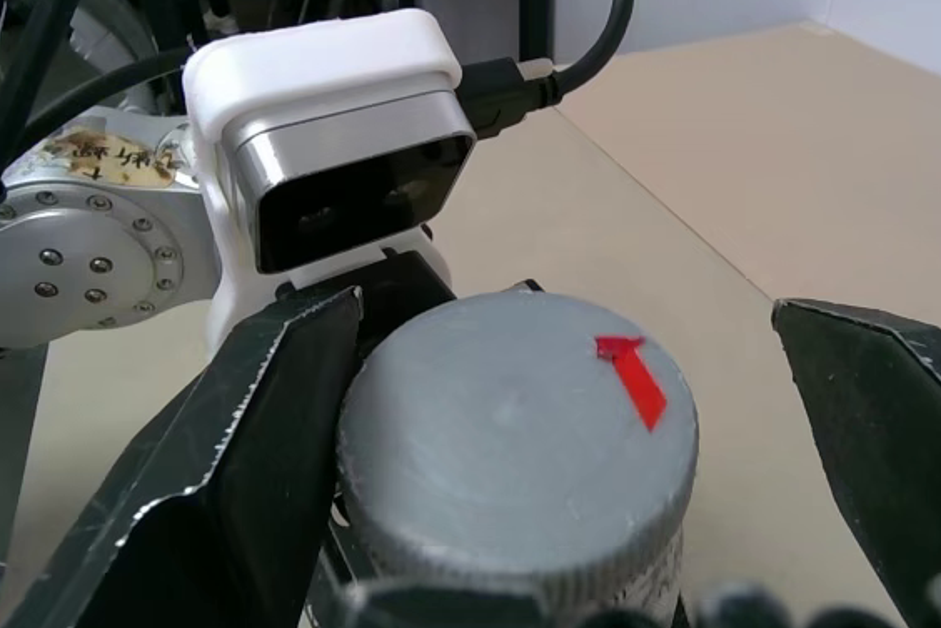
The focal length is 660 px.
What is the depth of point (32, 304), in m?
0.188
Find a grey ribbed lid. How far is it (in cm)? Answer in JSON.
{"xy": [518, 436], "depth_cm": 8.2}
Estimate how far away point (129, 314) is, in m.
0.203
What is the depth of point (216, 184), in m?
0.125
